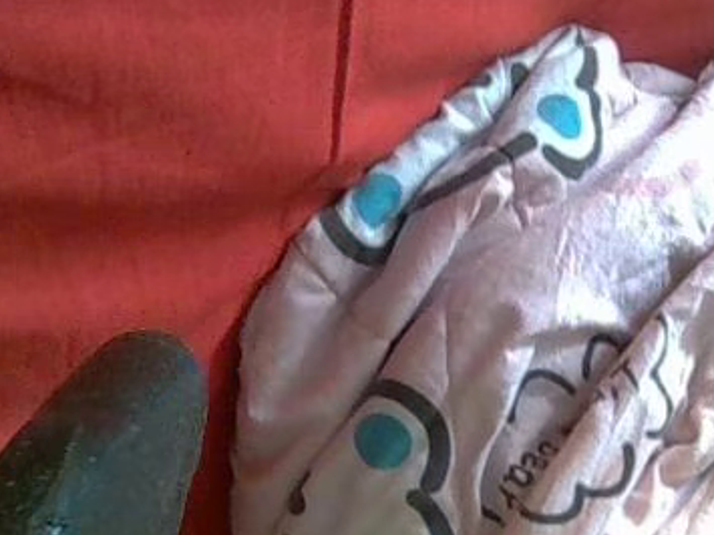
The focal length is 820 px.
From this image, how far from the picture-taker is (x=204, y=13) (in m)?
0.194

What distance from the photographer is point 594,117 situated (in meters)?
0.399

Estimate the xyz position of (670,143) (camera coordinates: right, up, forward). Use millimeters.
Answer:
(158, 62, 406)

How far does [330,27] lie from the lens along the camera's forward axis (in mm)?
236

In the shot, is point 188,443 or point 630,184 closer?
point 188,443

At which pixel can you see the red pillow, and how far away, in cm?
[41,101], 17.6 cm

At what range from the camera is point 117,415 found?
80 mm

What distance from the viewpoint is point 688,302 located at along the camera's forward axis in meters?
0.362

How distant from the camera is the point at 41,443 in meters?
0.074

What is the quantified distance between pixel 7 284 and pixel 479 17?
0.207 meters

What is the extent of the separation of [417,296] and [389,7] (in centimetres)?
14.1

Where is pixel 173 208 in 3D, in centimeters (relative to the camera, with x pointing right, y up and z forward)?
(-5.2, 1.6, 23.8)

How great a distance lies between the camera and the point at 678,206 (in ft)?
1.262

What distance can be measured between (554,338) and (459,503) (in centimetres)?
8.4

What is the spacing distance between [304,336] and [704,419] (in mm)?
187

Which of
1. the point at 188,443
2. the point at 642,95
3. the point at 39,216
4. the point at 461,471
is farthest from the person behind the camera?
the point at 642,95

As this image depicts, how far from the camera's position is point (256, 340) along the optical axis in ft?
1.222

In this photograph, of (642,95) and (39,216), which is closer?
(39,216)
